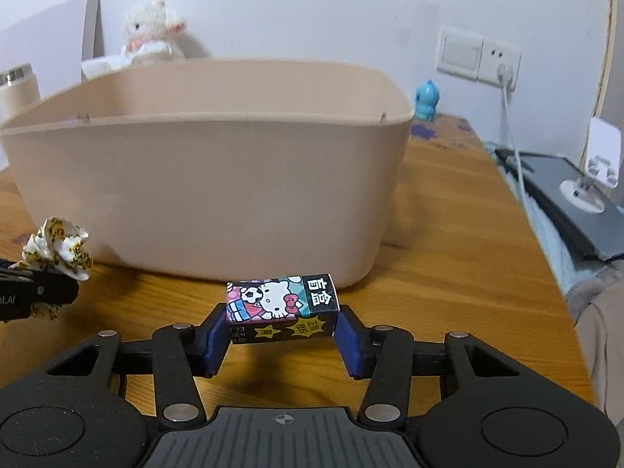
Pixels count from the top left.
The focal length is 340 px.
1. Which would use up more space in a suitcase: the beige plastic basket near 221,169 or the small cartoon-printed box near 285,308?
the beige plastic basket
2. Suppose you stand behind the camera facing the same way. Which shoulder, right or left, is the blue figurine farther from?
left
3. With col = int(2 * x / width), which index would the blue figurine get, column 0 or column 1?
column 1
